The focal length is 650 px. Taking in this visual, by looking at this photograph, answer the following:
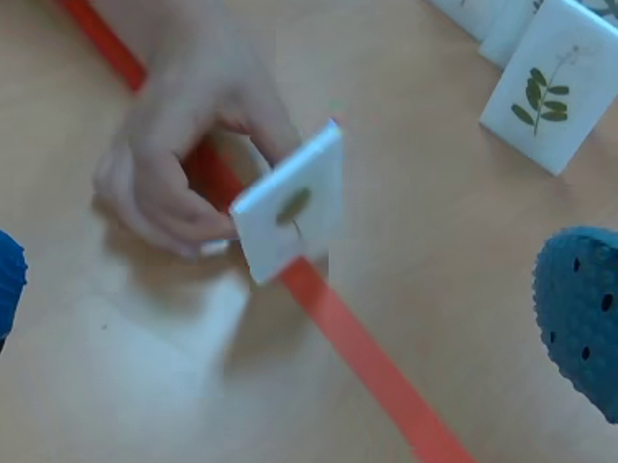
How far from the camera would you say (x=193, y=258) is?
13.29 inches

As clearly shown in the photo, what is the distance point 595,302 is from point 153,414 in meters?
0.233

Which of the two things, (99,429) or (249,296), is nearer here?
(99,429)

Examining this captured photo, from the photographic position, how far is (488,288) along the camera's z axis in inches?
14.47

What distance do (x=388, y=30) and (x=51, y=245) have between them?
0.295m

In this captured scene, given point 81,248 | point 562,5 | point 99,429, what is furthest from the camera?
point 562,5

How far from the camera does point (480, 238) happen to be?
38.7 cm

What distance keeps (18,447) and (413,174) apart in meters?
0.267

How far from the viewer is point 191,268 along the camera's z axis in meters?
0.336

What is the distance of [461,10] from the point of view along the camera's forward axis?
19.67 inches

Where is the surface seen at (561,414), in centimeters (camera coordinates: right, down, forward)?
(12.2, 9.0, 33.2)

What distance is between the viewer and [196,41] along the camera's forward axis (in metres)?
0.331

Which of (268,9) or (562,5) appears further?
(268,9)

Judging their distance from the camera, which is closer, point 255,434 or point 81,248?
point 255,434

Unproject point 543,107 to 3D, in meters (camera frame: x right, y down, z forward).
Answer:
(0.141, -0.076, 0.411)

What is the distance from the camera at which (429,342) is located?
34.0 cm

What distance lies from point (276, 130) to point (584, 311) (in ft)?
0.811

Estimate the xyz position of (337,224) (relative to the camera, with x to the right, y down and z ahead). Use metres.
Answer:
(0.015, -0.004, 0.373)

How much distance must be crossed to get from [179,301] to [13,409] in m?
0.093

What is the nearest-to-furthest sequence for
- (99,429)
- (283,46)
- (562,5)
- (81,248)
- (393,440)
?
(99,429), (393,440), (81,248), (562,5), (283,46)

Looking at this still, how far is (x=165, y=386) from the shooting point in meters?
0.297

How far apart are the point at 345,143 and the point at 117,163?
0.493ft

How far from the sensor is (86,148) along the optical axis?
36.7cm
